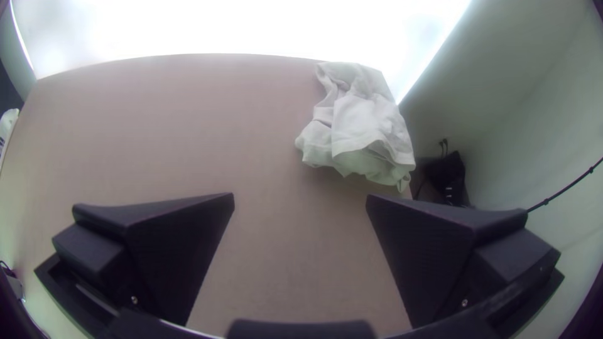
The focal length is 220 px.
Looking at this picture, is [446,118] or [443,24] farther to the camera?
[446,118]

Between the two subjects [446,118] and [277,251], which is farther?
[446,118]

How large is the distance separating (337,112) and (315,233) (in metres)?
0.187

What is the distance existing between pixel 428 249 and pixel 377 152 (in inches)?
10.23

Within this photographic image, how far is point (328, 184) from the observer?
333mm

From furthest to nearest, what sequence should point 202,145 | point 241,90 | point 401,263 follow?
point 241,90
point 202,145
point 401,263

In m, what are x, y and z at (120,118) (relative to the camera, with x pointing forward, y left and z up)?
(0.310, 0.355, 0.049)

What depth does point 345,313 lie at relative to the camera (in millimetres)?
231

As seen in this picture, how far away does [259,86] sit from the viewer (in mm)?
412

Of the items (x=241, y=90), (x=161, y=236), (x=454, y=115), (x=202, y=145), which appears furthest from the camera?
(x=454, y=115)

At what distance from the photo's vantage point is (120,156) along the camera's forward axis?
276 mm

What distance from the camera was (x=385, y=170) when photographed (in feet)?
1.077

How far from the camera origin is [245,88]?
403mm

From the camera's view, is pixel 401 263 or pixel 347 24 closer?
pixel 401 263

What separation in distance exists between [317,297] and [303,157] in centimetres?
20.6

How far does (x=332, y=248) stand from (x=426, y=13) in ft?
2.258

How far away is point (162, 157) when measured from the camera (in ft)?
0.974

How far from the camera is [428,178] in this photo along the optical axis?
1.439m

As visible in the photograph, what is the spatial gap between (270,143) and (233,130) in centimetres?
6.6

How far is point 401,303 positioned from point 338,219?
0.604 feet

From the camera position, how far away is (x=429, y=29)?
0.546m

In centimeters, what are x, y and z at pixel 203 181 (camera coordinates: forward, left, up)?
(29.5, 14.6, -5.6)

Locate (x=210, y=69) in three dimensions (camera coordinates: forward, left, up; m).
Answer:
(0.413, 0.196, 0.158)
